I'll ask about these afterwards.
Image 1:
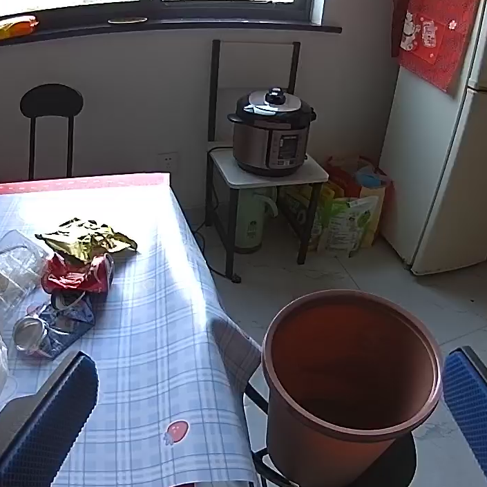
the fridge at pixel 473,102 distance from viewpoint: 1.3 m
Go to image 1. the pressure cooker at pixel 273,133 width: 0.3 m
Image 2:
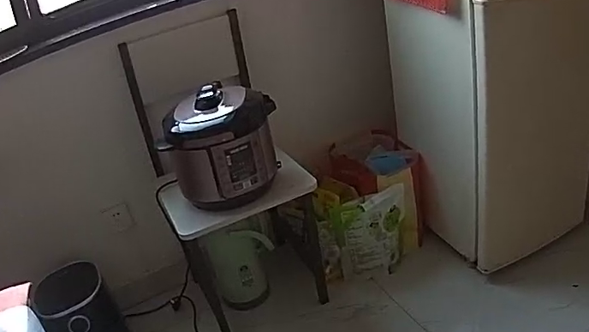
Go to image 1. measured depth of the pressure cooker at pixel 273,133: 1.4 m
